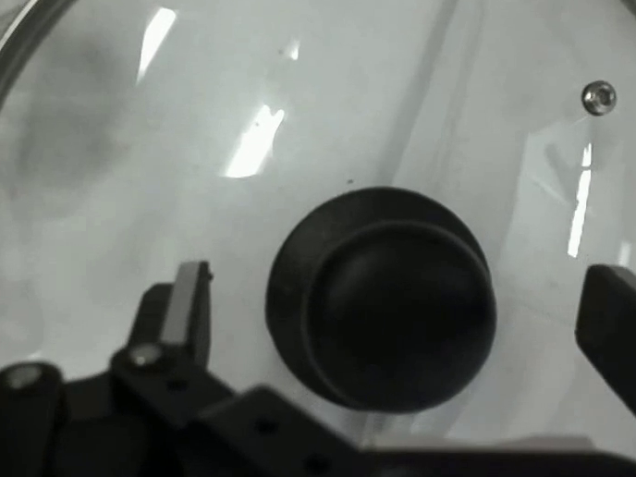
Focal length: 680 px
pixel of the black knob: column 403, row 320
depth reading for the spot at column 373, row 423: 8.3 inches
the spot at column 140, row 172 depth from viewpoint: 7.9 inches
